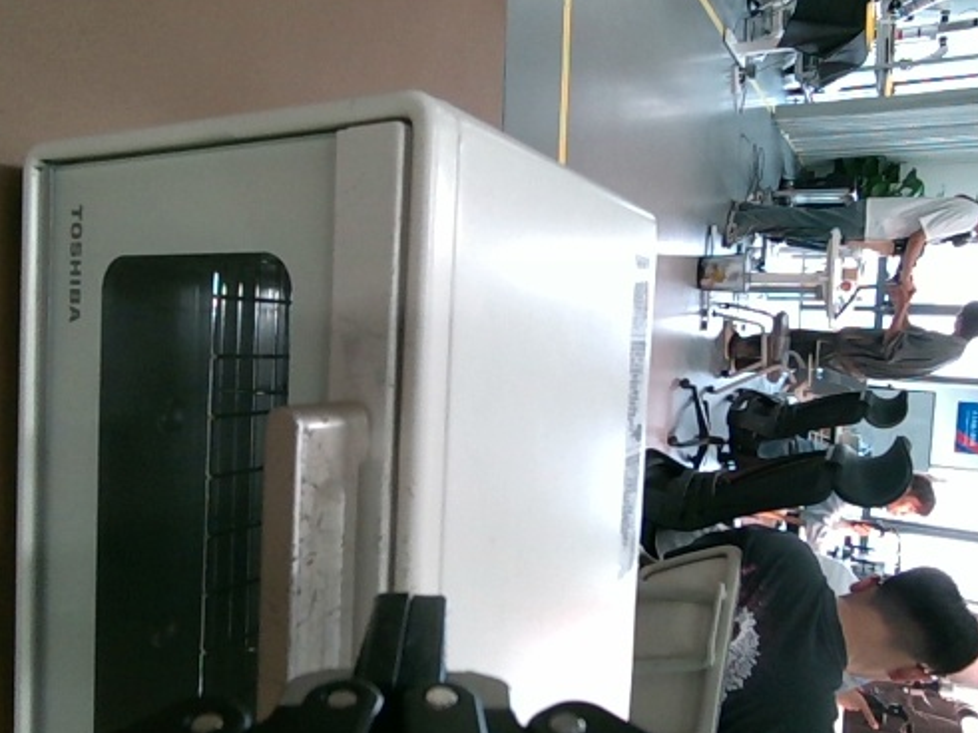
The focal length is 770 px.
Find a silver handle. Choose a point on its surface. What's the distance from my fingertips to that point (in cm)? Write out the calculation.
Where the fingertips would meet: at (420, 626), depth ≈ 15.5 cm
Silver handle: at (313, 550), depth ≈ 18.6 cm
Ahead = object depth − fingertip depth = 18.6 − 15.5 = 3.1 cm
Right of the fingertips ≈ -2.8 cm
Down from the fingertips ≈ -0.8 cm
Total distance = √(ahead² + right² + down²) = √(3.1² + (-2.8)² + (-0.8)²) = 4.3 cm
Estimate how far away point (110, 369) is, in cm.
27.1
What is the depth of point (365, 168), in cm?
20.2
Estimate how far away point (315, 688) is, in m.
0.11
